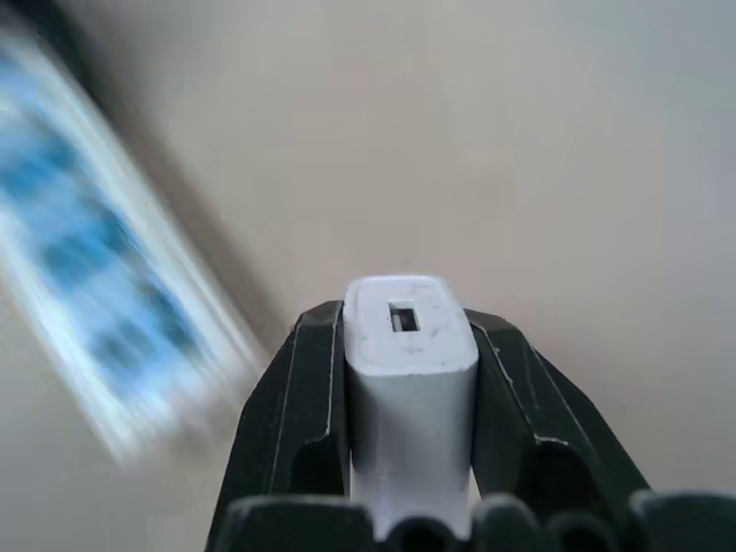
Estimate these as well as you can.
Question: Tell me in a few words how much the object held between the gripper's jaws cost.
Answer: Can't tell its price from a photo.

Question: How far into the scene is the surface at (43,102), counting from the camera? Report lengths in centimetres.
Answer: 18.5 cm

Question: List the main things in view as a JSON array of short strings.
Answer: ["black gripper jaws", "white object with a small rectangular hole", "blurry white-edged object with a blue patterned middle", "plain beige-grey surface"]

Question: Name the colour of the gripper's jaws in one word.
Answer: Black

